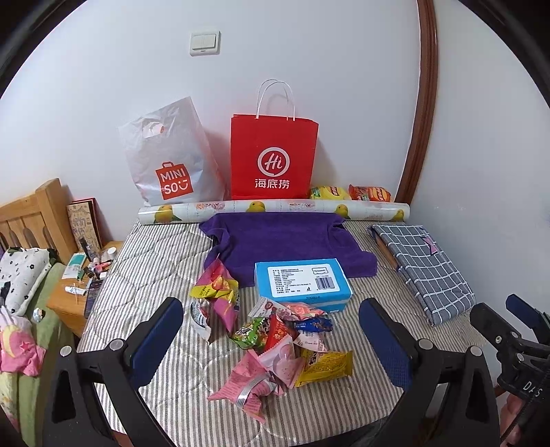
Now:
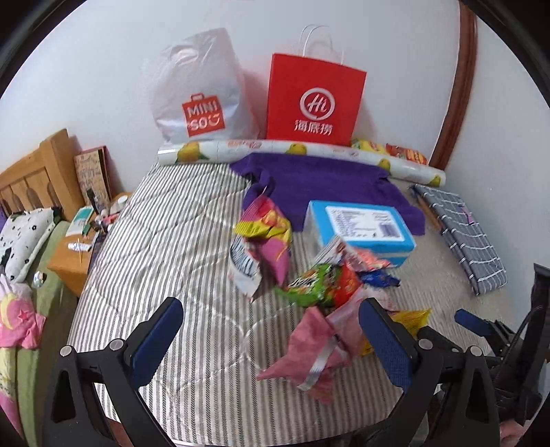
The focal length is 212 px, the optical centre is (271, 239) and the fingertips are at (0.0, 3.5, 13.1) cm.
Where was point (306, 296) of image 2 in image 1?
[242, 342]
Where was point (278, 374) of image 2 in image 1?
[221, 396]
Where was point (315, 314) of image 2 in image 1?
[252, 355]
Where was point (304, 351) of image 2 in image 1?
[239, 382]
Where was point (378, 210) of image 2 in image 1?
[319, 264]
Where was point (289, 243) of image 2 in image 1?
[234, 301]
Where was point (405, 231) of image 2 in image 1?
[342, 281]
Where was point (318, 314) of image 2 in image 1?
[254, 355]
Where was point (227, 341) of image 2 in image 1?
[190, 373]
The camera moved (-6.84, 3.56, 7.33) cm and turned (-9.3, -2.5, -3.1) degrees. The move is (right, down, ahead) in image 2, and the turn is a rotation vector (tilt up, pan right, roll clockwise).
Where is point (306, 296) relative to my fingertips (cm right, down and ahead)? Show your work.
Match in image 1: (242, 342)
Lens distortion: too large to triangulate
Depth by eye: about 20.8 cm
Right of the camera: about 3.6 cm
Down from the camera: about 5.8 cm
From the fingertips = (right, down, depth) - fingertips = (3.6, 5.8, 20.8) - (0.0, 3.5, 13.1) = (3.6, 2.3, 7.7) cm
Between the fingers? no
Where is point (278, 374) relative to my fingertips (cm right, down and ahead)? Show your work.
Match in image 1: (221, 396)
Lens distortion: too large to triangulate
Depth by eye: about 16.1 cm
Right of the camera: about 0.6 cm
Down from the camera: about 12.1 cm
From the fingertips = (right, down, depth) - fingertips = (0.6, 12.1, 16.1) - (0.0, 3.5, 13.1) = (0.6, 8.6, 3.0) cm
Between the fingers? no
